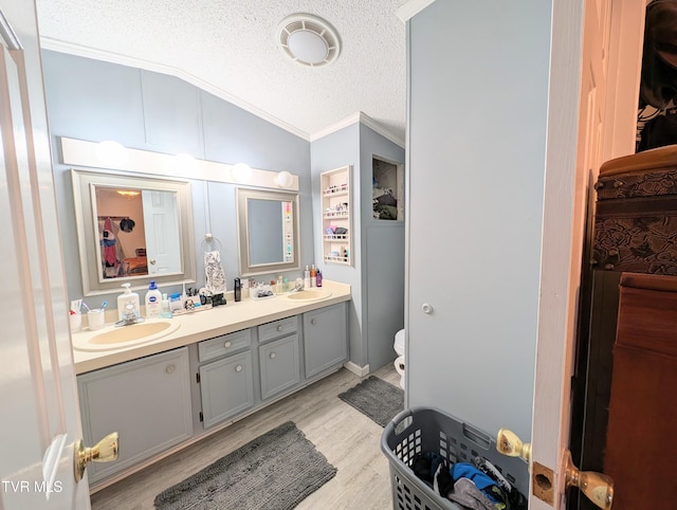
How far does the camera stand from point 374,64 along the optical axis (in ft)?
5.26

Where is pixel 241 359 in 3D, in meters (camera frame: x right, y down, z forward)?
(-0.68, 0.73, 1.78)

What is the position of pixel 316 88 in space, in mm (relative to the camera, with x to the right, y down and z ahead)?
(-161, -1235, 1887)

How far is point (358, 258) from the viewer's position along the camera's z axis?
2.32 meters

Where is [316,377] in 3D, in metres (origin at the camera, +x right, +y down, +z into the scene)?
(-0.19, 1.09, 2.28)

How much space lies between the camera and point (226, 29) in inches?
56.3

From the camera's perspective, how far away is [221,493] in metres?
1.36

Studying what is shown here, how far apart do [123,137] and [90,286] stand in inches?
39.0

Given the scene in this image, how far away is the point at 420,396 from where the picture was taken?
4.45 feet

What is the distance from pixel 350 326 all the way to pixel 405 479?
1582mm

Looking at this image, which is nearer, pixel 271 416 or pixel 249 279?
pixel 271 416

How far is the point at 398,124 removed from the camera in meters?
2.31

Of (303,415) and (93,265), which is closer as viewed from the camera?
(93,265)

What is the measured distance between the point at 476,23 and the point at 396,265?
1.91 metres

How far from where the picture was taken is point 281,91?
1958mm

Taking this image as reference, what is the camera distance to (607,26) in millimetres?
627

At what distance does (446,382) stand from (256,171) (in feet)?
7.02

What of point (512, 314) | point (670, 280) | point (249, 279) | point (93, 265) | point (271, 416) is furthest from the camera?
point (249, 279)

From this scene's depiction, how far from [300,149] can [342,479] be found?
2652mm

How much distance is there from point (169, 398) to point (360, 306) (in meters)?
1.52

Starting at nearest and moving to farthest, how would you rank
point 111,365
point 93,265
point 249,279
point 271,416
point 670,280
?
point 670,280 → point 111,365 → point 93,265 → point 271,416 → point 249,279

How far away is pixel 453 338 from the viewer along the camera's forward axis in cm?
120

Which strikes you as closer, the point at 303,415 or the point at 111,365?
the point at 111,365
